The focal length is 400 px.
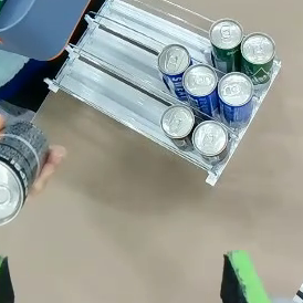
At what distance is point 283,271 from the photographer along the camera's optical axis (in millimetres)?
631

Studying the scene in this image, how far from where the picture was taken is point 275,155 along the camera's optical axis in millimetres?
668

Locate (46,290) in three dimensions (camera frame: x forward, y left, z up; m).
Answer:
(0.708, 0.194, -0.265)

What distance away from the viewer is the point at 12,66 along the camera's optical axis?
0.76 meters

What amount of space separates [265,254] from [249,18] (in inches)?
17.00

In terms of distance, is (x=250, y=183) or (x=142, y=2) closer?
(x=250, y=183)

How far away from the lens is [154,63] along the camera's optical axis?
0.74m

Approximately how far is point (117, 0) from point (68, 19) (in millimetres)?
309

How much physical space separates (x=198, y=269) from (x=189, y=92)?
0.989 ft

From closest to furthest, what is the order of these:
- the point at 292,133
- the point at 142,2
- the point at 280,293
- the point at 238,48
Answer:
the point at 238,48 < the point at 280,293 < the point at 292,133 < the point at 142,2

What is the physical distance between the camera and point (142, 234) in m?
0.69

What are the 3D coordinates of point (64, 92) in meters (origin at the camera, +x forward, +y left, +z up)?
(0.770, 0.171, 0.117)

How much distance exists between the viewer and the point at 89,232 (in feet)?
2.33

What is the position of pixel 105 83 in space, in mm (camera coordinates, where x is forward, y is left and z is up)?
(753, 87, 130)

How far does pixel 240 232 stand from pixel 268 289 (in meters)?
0.11

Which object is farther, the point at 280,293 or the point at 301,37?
the point at 301,37

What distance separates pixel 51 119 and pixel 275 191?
1.455 ft

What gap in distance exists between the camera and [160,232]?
0.69 metres

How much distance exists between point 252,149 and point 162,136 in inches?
6.37

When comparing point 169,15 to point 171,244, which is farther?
point 169,15

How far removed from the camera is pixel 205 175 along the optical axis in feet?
2.25

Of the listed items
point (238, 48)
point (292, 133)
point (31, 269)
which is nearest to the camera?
point (238, 48)

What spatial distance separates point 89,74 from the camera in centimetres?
76.3
